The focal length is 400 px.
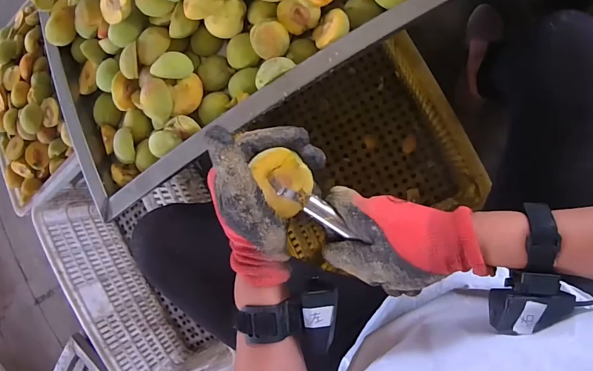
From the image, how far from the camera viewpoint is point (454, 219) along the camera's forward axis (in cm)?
29.2

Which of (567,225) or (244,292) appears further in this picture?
(244,292)

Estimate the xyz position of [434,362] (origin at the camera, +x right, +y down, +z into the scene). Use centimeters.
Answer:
(10.5, 14.1, 27.8)

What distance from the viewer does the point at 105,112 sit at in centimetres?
57.5

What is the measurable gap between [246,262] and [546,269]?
245mm

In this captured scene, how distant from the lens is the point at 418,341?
0.320m

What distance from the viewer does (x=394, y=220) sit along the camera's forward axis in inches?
11.86

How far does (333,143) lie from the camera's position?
35.35 inches

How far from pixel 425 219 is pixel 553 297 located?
12.3 cm

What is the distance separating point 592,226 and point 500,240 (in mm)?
77

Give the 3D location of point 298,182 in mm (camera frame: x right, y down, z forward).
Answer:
(2, -2, 348)

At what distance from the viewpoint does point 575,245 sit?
0.243 metres

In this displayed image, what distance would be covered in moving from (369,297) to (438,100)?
0.329m

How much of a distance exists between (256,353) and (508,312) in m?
0.221

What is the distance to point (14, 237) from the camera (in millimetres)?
1192

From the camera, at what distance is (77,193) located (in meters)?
0.921

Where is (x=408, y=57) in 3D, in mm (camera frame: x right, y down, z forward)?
(183, -211, 615)

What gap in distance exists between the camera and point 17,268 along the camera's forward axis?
46.61 inches

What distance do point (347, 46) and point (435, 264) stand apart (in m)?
0.279
